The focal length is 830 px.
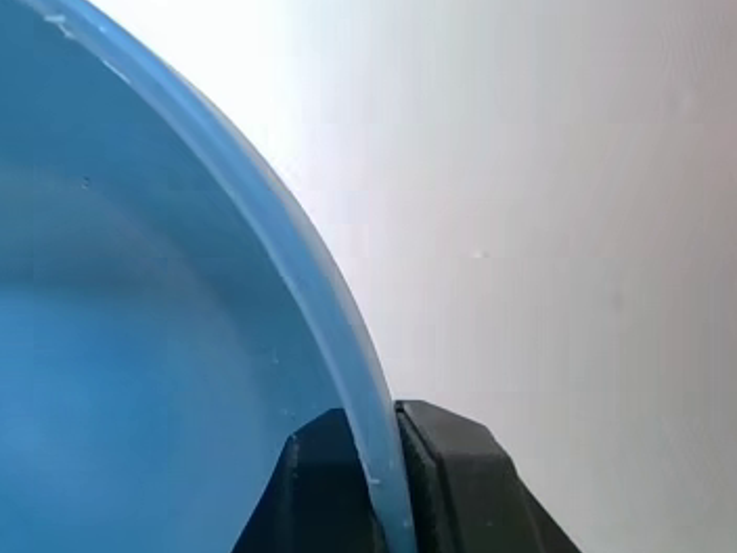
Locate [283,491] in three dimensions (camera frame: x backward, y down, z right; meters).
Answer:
(-0.071, 0.019, -0.007)

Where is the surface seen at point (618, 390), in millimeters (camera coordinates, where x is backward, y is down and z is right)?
(-174, 24, 51)

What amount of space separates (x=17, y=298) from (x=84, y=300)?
0.01 meters

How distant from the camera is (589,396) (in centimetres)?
17.5

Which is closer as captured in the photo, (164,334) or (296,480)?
(296,480)

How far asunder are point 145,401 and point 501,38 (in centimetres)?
11.2

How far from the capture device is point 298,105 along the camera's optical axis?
0.19m

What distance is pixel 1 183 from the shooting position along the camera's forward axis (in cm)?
11.1

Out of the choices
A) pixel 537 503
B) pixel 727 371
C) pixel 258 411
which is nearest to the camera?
pixel 537 503

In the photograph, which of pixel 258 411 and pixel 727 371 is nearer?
pixel 258 411

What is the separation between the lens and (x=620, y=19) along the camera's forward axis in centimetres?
17.8

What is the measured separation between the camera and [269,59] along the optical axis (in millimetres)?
194

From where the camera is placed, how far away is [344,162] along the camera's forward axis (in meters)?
0.19

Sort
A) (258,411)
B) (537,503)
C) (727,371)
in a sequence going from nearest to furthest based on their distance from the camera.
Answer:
(537,503)
(258,411)
(727,371)

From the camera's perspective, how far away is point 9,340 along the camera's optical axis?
0.393 ft

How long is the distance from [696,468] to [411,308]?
2.62 inches

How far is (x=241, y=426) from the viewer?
113 mm

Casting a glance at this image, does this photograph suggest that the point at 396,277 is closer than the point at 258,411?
No

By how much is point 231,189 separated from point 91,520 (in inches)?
2.95

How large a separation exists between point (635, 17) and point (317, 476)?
13.9cm

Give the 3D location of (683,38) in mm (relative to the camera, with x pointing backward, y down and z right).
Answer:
(-177, -47, 63)

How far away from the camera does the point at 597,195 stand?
178mm
